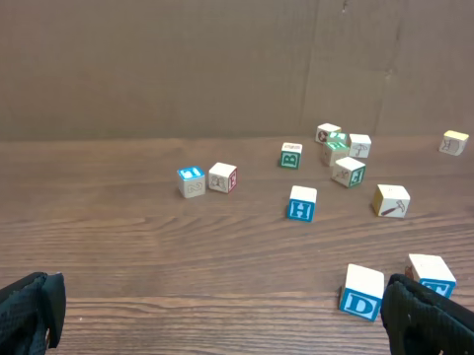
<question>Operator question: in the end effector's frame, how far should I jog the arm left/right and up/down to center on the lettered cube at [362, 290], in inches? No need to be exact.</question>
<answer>right: 5 inches; down: 5 inches</answer>
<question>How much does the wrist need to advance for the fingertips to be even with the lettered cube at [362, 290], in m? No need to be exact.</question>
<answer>0.12 metres</answer>
